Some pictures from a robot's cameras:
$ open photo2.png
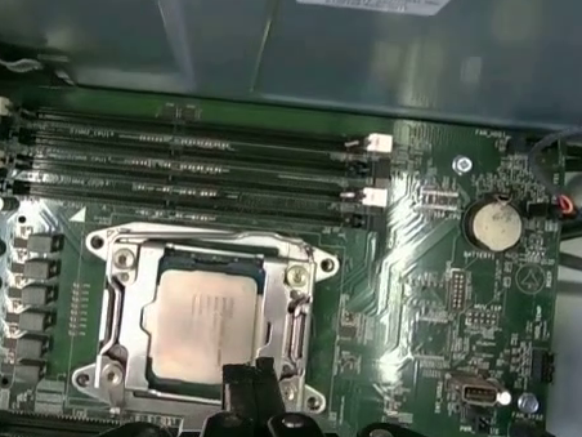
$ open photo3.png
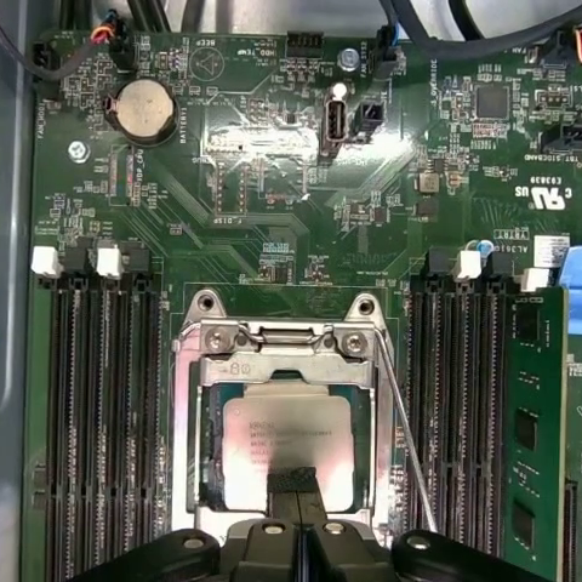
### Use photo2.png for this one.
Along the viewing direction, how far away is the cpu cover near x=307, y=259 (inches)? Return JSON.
{"value_in": 8.1}

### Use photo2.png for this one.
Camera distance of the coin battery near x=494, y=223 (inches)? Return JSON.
{"value_in": 8.0}

